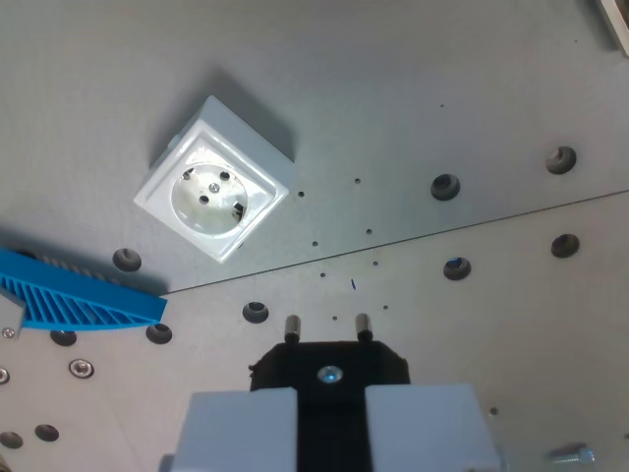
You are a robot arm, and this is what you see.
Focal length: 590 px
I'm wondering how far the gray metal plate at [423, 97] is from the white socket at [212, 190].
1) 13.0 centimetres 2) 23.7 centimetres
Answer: 1
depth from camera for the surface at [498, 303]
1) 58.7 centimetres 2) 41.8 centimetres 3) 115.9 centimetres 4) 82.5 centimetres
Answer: 2
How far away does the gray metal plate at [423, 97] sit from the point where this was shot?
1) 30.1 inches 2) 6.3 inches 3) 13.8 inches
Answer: 3
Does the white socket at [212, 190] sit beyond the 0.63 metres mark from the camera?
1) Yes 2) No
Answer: 2
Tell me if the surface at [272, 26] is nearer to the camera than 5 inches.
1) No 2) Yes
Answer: 1
